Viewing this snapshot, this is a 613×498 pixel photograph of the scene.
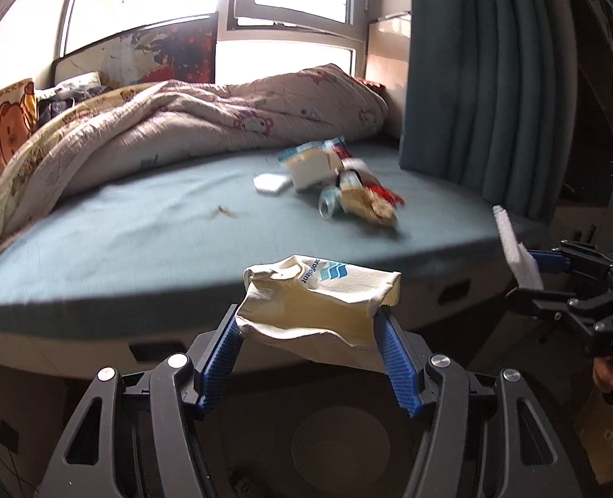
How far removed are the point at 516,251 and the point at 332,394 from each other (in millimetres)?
918

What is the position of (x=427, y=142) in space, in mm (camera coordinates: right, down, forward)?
(271, -239, 502)

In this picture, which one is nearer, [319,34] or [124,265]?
[124,265]

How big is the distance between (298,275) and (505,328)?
0.84m

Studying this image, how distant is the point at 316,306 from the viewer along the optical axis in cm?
10.7

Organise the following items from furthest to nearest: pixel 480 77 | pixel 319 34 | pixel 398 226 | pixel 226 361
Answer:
pixel 319 34 → pixel 480 77 → pixel 398 226 → pixel 226 361

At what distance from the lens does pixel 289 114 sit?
2.078 ft

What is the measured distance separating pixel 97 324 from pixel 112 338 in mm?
21

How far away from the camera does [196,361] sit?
0.07 meters

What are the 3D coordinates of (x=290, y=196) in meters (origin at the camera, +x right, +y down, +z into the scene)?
(-0.024, -0.079, 0.383)

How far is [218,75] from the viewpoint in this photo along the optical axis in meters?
0.77

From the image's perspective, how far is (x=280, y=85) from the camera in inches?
24.58

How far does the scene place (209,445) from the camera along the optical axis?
2.122 feet

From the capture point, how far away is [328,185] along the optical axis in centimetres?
37.9

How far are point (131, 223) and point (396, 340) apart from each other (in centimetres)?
36.0

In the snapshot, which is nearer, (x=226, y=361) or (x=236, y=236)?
(x=226, y=361)

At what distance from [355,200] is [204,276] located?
19.0 cm

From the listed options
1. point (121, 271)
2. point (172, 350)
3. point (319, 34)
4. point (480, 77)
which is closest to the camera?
point (121, 271)

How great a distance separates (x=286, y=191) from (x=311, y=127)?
1.155 ft

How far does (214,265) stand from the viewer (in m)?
0.23

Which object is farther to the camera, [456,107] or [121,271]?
[456,107]

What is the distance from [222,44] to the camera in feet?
2.33

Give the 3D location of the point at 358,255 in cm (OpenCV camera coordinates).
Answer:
(5.3, 0.7, 25.8)
